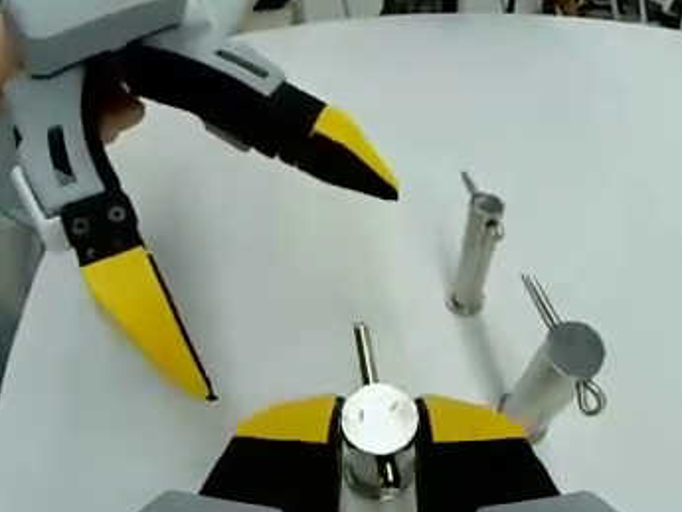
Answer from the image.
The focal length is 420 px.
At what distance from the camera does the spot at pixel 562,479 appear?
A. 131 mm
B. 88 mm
A.
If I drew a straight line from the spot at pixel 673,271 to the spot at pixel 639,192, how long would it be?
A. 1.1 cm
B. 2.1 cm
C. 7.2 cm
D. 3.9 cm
C.
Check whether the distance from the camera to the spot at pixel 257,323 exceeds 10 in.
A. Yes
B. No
B.
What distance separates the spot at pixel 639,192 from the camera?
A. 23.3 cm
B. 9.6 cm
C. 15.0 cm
A.
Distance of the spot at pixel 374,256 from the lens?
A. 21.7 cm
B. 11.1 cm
A.
